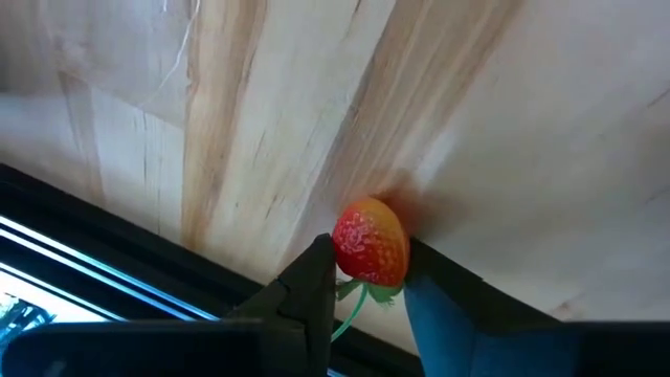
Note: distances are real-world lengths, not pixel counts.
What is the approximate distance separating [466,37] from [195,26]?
6.2 cm

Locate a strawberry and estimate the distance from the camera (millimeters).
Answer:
(371,243), 92 millimeters

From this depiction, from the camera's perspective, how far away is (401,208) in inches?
3.89

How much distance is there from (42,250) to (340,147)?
14.8 centimetres

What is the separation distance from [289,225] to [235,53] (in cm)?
5.8

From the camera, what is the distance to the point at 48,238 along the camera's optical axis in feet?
0.452

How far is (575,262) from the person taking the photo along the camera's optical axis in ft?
0.307

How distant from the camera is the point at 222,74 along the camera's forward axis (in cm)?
8.7

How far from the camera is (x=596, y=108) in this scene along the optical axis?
2.65 inches

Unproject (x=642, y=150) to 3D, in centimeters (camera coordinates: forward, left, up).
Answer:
(7.0, -6.4, 0.9)

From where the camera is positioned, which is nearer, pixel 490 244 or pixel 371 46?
pixel 371 46

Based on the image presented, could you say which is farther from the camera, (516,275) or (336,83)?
(516,275)

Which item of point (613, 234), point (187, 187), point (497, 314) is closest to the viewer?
point (497, 314)

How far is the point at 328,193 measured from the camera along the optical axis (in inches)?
4.06

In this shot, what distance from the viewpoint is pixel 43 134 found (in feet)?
0.409

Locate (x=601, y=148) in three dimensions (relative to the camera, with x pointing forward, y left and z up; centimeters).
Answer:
(7.2, -5.7, 0.9)

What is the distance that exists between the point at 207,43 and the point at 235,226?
0.220 feet

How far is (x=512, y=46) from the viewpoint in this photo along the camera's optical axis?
0.212 ft
